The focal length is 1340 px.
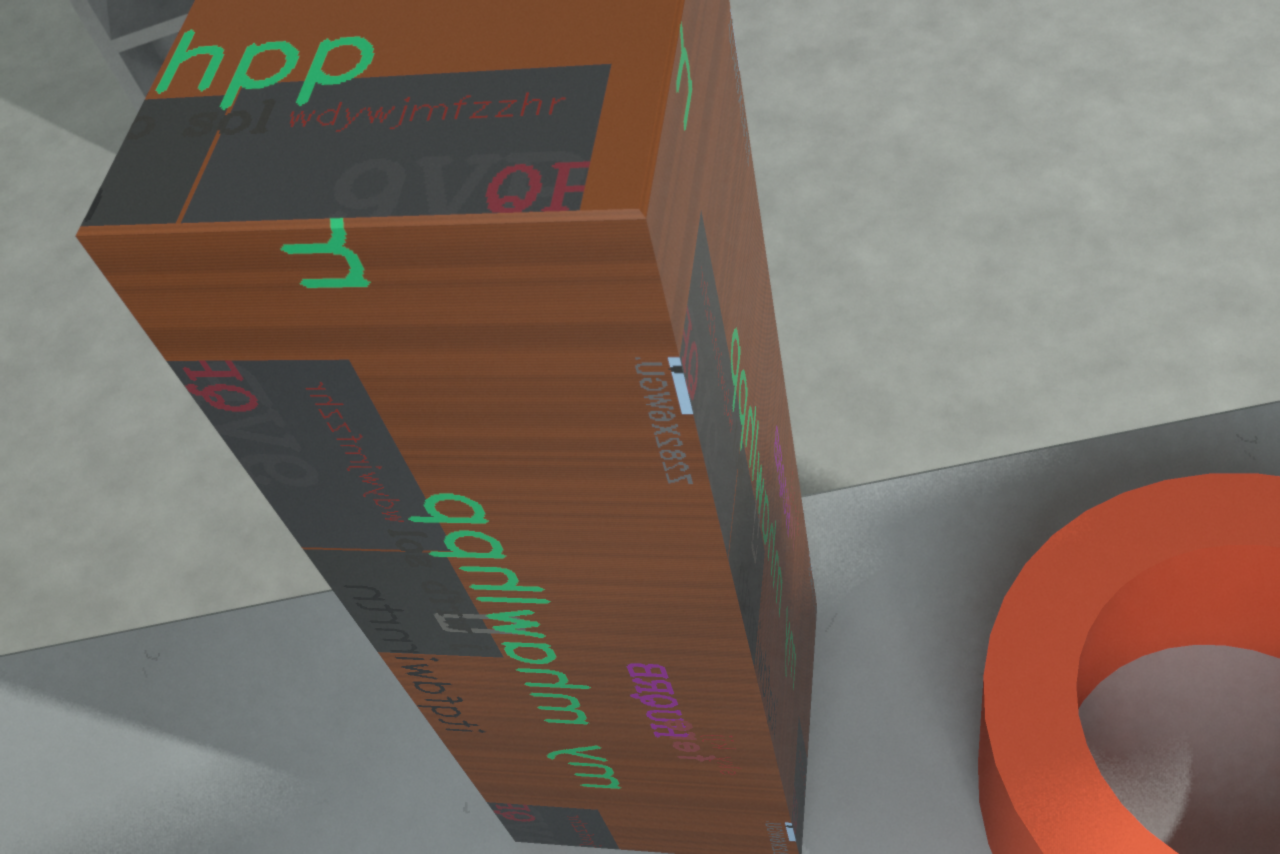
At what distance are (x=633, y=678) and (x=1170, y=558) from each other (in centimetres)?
12.9

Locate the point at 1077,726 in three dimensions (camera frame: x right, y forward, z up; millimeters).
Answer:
(90, 277, -62)

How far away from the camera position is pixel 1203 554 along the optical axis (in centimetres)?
29.7

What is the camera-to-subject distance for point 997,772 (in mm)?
276

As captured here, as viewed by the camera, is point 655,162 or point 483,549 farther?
point 483,549

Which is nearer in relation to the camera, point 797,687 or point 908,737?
point 797,687

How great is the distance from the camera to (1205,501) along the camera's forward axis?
11.88 inches

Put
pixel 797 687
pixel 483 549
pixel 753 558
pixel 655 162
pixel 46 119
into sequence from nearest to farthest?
pixel 655 162
pixel 483 549
pixel 753 558
pixel 797 687
pixel 46 119

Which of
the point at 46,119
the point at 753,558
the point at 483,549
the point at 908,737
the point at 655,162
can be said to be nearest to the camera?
the point at 655,162

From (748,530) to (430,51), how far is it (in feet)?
0.319

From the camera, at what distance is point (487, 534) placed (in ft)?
0.684

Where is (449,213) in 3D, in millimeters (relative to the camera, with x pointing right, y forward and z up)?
(-22, 152, 24)

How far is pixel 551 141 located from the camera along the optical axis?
15.6 centimetres

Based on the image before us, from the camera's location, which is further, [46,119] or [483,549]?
[46,119]

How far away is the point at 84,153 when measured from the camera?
183.1cm

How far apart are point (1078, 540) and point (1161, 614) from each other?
0.113 ft

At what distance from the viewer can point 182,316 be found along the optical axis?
17.3 cm

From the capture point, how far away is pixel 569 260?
0.154 m

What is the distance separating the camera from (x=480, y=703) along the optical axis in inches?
10.39

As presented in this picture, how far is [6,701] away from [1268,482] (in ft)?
1.114

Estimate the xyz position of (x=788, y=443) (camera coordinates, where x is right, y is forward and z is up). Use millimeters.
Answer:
(32, 287, -4)

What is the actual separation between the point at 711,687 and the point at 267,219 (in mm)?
126
